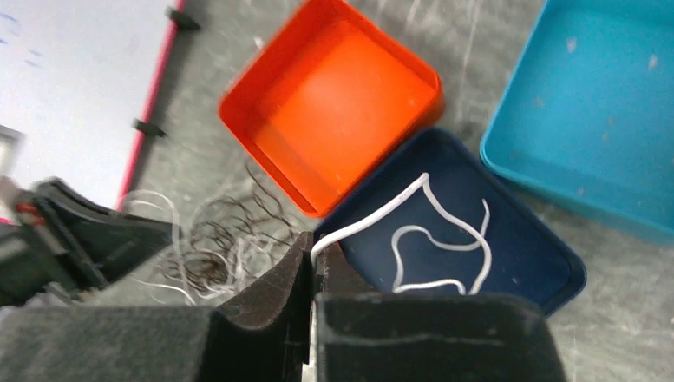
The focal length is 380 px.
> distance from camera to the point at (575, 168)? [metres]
0.345 metres
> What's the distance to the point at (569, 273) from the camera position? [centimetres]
33.2 centimetres
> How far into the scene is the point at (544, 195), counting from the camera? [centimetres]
32.8 centimetres
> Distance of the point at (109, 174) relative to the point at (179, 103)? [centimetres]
13.1 centimetres
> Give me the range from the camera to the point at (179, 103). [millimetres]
516 millimetres
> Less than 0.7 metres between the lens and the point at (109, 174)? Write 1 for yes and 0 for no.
1
